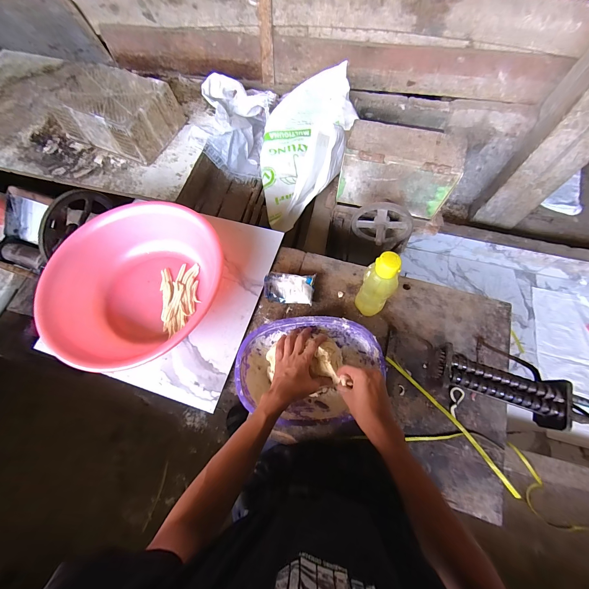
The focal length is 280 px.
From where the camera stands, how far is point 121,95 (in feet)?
3.985

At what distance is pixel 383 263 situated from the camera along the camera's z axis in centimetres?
51.7

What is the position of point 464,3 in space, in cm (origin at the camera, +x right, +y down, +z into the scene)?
(65.9, -112.7, 109.2)

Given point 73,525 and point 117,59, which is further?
point 117,59

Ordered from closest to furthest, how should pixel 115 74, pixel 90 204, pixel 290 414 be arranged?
pixel 290 414, pixel 90 204, pixel 115 74

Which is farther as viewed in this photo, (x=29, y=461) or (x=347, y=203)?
(x=29, y=461)

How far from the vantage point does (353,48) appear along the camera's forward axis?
4.224 feet

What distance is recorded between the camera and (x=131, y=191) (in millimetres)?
1193

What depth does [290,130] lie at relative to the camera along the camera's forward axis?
1.245 meters

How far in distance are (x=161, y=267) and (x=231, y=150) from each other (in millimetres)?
851

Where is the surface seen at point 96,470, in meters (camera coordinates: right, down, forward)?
(-0.940, 0.832, 1.337)

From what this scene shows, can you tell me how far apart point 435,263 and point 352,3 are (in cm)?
129.4

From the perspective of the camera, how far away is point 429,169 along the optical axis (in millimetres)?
833

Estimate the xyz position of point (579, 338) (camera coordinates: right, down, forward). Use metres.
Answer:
(1.551, 0.238, 1.535)

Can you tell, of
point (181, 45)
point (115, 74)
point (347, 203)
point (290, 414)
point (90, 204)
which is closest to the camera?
point (290, 414)

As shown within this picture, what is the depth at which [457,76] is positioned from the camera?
132.1cm

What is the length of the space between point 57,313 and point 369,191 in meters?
0.952

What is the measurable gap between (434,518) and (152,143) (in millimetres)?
1515

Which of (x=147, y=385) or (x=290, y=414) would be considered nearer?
(x=290, y=414)

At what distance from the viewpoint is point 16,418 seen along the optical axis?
1314 millimetres

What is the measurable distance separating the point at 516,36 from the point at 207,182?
144.5 centimetres

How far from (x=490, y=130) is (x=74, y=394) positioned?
8.099ft

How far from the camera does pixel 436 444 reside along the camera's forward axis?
589 mm
